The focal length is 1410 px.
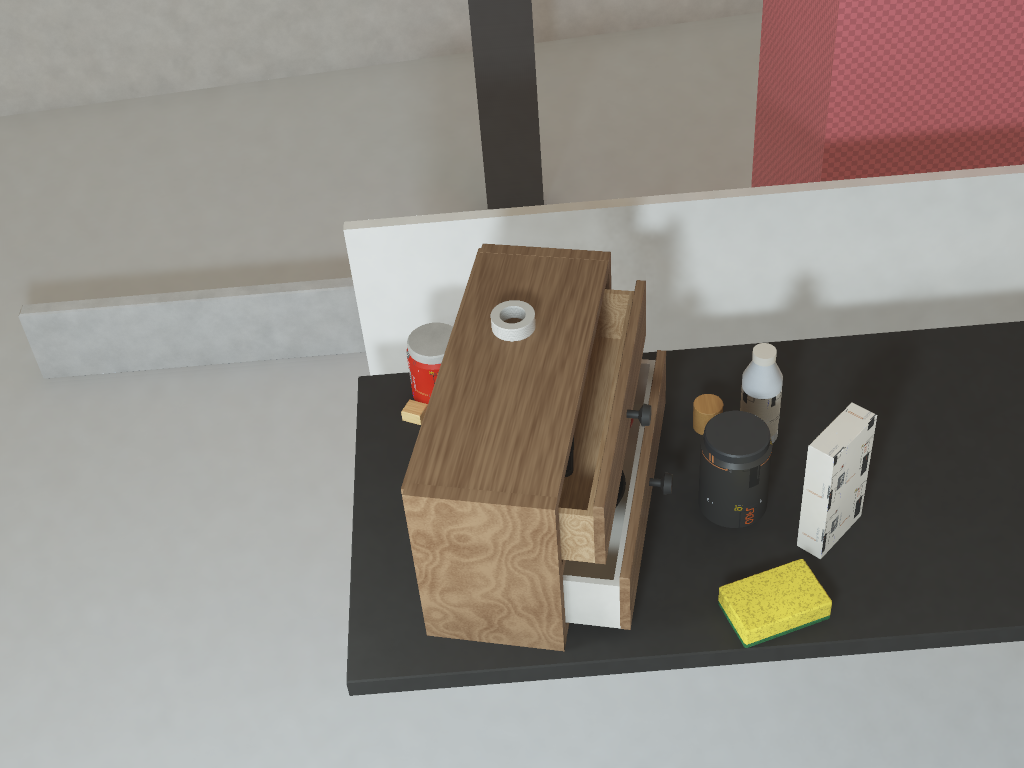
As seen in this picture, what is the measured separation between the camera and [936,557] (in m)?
1.724

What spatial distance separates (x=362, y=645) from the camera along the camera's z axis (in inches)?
66.34

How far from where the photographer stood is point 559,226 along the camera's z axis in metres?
2.099

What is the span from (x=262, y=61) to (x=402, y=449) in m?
2.703

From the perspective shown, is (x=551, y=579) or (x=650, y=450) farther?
(x=650, y=450)

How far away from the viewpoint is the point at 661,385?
1.822 meters

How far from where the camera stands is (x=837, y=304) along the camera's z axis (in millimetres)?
2235

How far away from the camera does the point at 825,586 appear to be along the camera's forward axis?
67.06 inches

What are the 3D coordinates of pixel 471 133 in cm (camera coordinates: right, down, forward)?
(-11.7, -72.5, 407.5)

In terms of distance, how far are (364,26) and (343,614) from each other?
6.956ft

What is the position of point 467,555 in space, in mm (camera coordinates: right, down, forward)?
(-50, 191, 1567)

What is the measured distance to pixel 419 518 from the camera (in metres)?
1.537

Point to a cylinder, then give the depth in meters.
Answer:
(705, 410), 1.873 meters

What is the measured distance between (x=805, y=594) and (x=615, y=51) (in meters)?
2.979

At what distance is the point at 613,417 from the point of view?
5.273 feet

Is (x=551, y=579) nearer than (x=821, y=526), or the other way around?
(x=551, y=579)

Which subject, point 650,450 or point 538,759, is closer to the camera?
point 650,450

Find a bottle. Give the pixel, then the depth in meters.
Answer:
[763, 387], 1.802 meters

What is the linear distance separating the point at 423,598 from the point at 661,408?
0.429 metres
